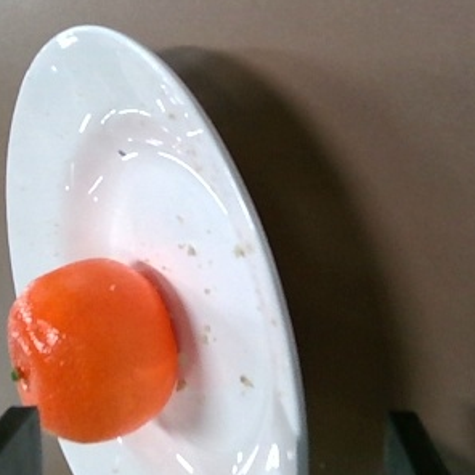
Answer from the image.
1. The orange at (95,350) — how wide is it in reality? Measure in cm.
Maybe 6.8cm.
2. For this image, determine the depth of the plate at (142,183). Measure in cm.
Maybe 25.3cm.
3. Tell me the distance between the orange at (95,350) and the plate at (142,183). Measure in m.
Just about 0.068m.
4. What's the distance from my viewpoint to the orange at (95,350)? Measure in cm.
Looks like 22.6cm.
